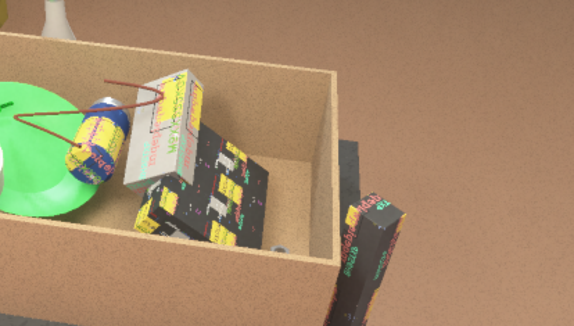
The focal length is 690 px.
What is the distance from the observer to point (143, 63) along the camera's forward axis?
1.05 metres

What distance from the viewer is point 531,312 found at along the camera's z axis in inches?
78.43

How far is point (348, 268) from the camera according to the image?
814mm

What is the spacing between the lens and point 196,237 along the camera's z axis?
0.85 meters

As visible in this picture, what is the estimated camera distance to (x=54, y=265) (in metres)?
0.76

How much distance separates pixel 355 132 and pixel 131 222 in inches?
65.44

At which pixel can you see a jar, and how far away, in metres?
(99, 143), 0.892 metres

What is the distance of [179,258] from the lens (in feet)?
2.44

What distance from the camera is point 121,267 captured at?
29.79 inches

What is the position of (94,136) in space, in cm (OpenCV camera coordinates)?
(-25.5, -3.7, 89.9)

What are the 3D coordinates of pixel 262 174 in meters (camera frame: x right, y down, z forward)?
(-0.036, 0.016, 1.028)

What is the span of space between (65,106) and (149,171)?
0.739ft

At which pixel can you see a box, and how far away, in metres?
(165,132), 0.900 metres

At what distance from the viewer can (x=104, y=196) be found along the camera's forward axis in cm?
101.5
